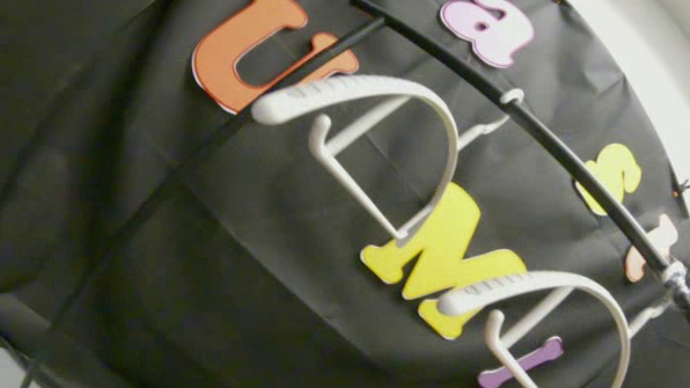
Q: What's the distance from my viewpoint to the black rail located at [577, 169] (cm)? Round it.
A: Estimated at 26 cm.
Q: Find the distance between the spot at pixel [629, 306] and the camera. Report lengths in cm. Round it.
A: About 78 cm.
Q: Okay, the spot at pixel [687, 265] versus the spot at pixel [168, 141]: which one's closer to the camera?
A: The spot at pixel [168, 141] is closest.
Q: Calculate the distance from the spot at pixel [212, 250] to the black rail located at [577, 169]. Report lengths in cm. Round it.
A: Looks like 62 cm.
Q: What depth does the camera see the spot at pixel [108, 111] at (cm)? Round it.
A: Its depth is about 64 cm.
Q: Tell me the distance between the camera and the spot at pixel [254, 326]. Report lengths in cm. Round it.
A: Roughly 69 cm from the viewpoint.
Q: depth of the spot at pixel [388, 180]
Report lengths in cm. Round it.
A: It's about 72 cm away.
